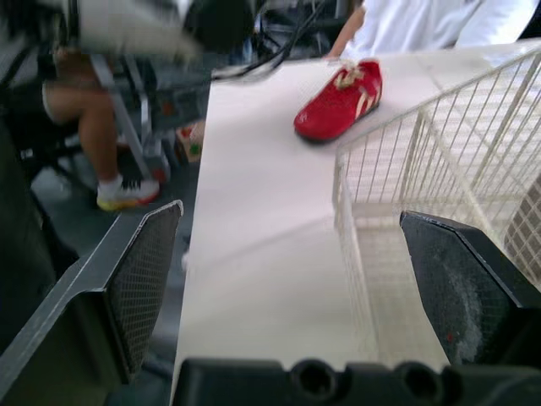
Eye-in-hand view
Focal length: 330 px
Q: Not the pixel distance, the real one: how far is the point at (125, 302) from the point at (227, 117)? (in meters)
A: ~0.469m
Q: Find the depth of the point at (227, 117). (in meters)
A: ~0.508m
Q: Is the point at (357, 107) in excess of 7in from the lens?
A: yep
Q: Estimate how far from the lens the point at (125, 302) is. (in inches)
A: ~2.6in
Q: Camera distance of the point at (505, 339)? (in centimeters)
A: ~6.1cm
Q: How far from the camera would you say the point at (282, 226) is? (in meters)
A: ~0.350m
